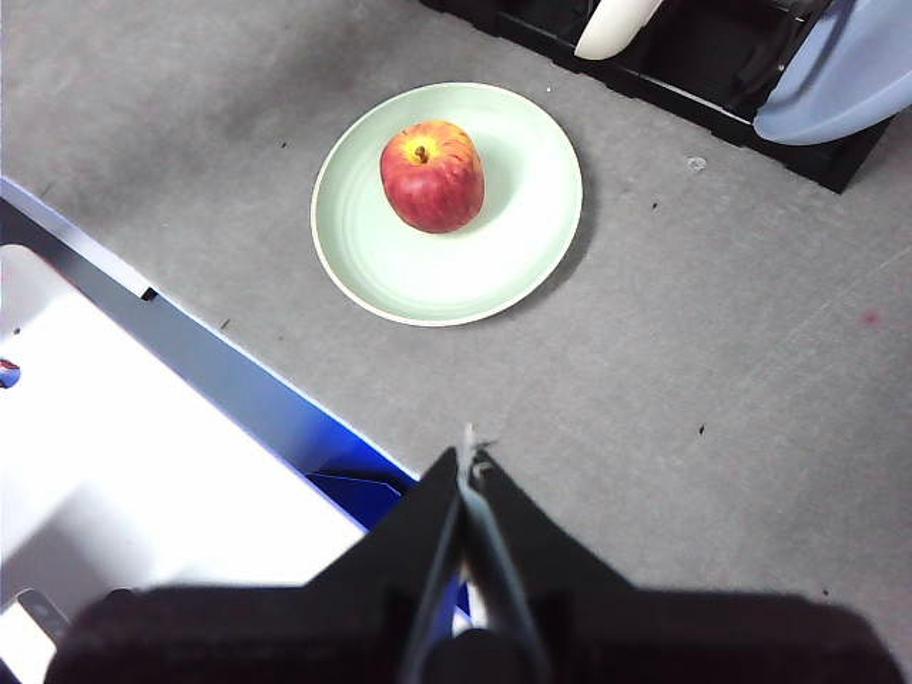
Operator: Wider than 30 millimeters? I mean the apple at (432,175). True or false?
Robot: True.
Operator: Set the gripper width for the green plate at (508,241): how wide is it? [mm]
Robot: 198 millimeters.
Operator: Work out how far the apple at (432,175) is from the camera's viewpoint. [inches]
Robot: 16.5 inches.
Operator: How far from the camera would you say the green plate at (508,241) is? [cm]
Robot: 46.7 centimeters.
